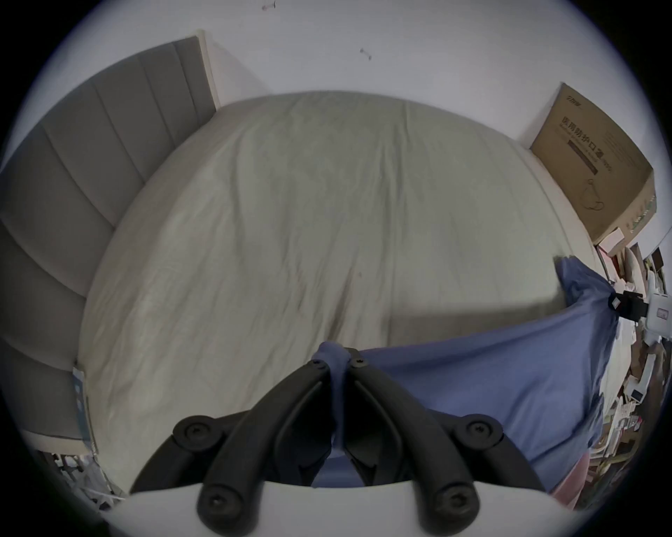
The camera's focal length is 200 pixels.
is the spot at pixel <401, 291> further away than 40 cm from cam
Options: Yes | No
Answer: No
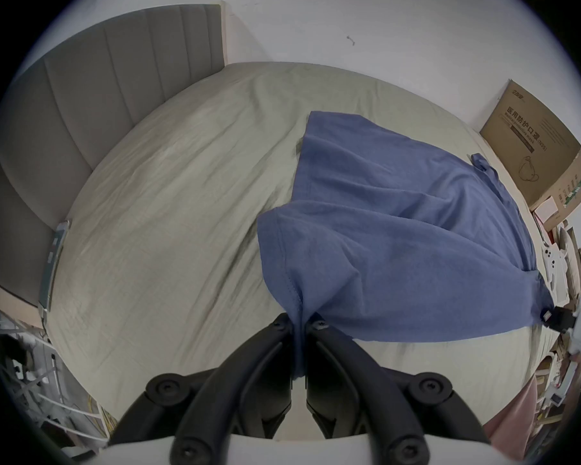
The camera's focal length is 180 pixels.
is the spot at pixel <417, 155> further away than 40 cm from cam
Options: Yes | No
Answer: No
